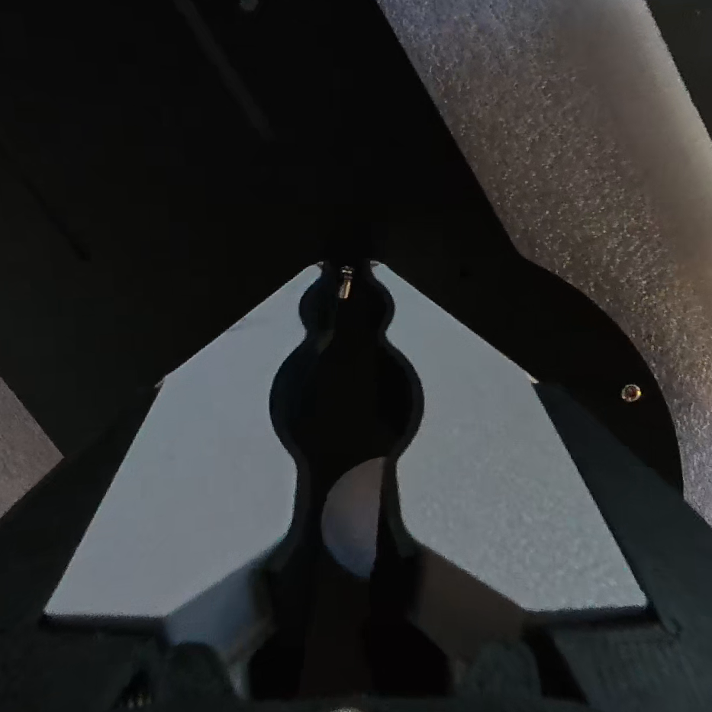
(1) For this image, determine the depth of the black perforated plate located at (68, 1).
Solution: Approximately 137 mm.
(2) Which is the far one, the spot at (60, 395) or the spot at (353, 59)?
Solution: The spot at (60, 395) is more distant.
(3) Checking: how far is the spot at (217, 214) from my camera right now?
Solution: I'd estimate 151 mm.
(4) Distance between the black perforated plate located at (68, 1) and the spot at (91, 480) please
Solution: It's about 117 mm.
(5) Who is nearer to the camera, the spot at (40, 56) or the spot at (233, 352)?
Solution: Looks like the spot at (233, 352).
(6) How far off is the spot at (1, 208) from whoever took this picture?
Solution: 150 mm or so.
(7) Between the spot at (60, 395) and the spot at (217, 214), how far is it?
Solution: Best guess: 64 mm.
(8) Depth estimate for the spot at (91, 480), please.
Solution: 81 mm, roughly.
